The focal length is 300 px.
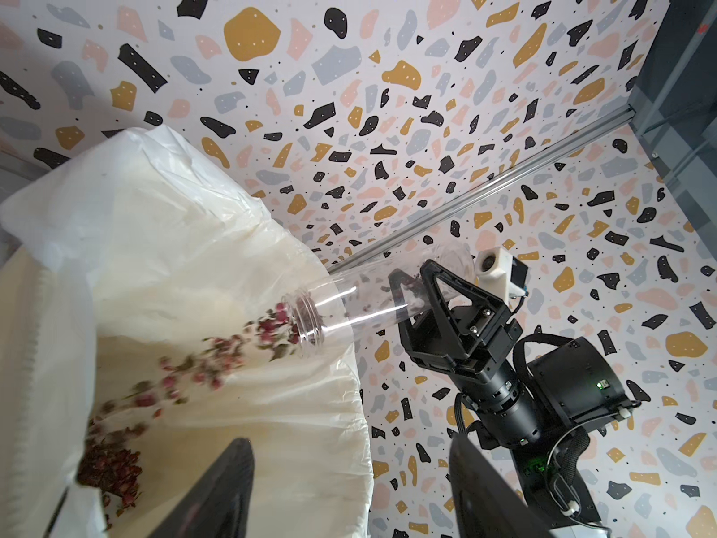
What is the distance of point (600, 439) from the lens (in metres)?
0.662

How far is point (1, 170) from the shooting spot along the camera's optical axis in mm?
378

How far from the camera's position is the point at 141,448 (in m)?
0.349

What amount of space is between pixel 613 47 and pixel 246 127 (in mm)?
681

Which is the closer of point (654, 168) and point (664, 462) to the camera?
point (664, 462)

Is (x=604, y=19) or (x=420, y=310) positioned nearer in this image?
(x=420, y=310)

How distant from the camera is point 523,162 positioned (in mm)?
820

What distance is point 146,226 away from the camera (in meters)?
0.204

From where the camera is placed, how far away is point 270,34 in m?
0.378

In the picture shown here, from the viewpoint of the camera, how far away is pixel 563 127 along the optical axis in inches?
29.46

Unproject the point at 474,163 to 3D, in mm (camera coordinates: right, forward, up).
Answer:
(286, 761, 241)

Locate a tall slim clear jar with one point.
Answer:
(347, 308)

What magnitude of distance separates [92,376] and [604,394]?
1.155ft

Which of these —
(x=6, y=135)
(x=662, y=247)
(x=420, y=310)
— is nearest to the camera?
(x=420, y=310)

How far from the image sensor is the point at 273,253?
302 mm

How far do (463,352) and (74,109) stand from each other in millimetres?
506

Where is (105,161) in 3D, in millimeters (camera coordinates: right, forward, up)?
(-124, 148, 49)

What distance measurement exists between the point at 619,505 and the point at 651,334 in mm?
343
